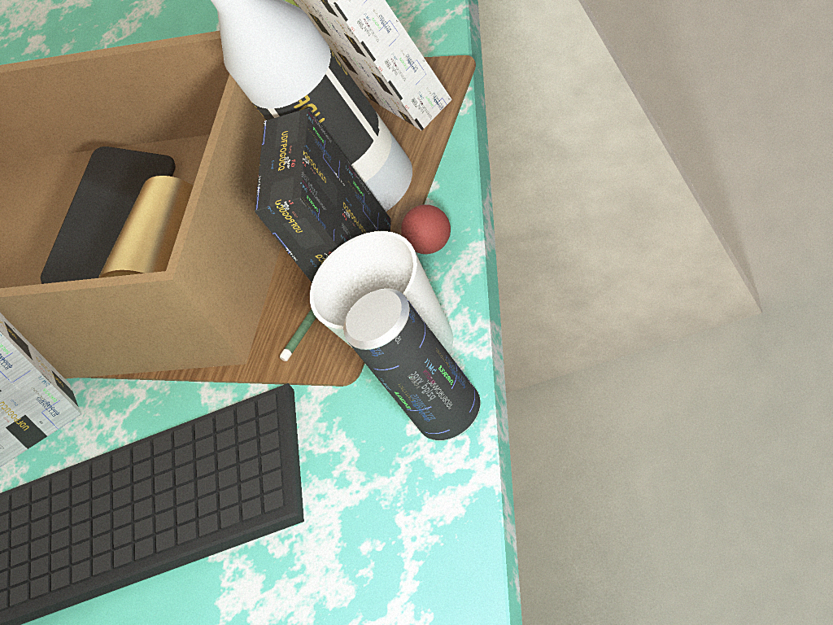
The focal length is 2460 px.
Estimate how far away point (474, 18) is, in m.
2.14
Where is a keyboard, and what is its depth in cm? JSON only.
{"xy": [150, 506], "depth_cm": 193.3}
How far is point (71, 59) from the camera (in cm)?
213.4
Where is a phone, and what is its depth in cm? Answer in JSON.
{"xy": [101, 211], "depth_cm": 214.0}
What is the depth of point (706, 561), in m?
2.73
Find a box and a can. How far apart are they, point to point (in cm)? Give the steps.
Box: at (311, 191), depth ~ 188.3 cm
Can: at (412, 364), depth ~ 178.6 cm
Gap in the image plane ~ 15.1 cm
Depth gap = 188.3 - 178.6 = 9.7 cm
Distance = sqrt(gap in the image plane**2 + depth gap**2) = sqrt(15.1**2 + 9.7**2) = 17.9 cm
